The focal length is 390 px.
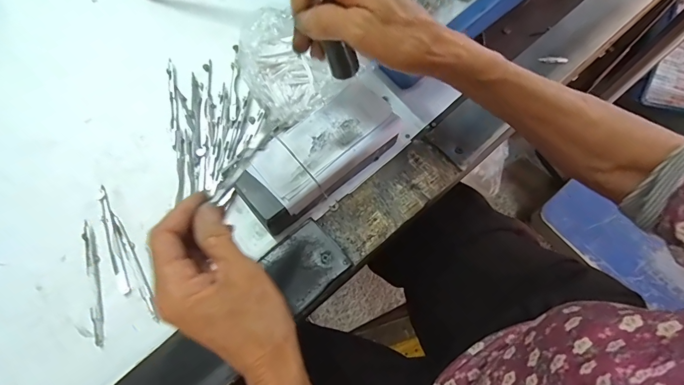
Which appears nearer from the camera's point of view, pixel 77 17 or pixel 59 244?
pixel 59 244

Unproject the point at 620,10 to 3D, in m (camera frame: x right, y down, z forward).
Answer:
(0.335, -0.219, 0.464)

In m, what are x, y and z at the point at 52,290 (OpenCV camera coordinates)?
(-0.250, 0.085, 0.334)

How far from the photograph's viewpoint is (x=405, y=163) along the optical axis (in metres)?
0.381

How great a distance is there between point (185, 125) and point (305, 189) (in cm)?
16.0

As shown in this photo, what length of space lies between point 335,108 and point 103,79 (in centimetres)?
27.4

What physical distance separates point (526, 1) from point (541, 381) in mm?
421

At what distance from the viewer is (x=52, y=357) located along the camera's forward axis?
0.311m

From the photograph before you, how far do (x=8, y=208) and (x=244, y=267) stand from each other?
29.3cm

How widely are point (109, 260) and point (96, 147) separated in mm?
126

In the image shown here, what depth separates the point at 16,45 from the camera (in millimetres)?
447

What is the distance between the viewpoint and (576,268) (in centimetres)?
45.3

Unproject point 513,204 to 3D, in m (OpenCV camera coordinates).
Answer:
(0.478, 0.034, 1.080)

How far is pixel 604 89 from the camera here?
3.630 feet

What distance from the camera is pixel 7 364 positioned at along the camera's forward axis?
0.302 meters

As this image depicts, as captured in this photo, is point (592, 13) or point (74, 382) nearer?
point (74, 382)

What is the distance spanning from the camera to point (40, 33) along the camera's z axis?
1.485 ft

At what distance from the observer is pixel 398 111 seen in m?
0.403

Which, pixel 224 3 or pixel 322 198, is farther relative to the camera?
pixel 224 3

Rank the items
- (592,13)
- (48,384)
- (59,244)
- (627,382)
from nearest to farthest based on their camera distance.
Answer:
(627,382) < (48,384) < (59,244) < (592,13)

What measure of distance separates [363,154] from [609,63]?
1031mm

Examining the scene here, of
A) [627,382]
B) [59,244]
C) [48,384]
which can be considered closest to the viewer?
[627,382]

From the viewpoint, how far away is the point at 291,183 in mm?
322
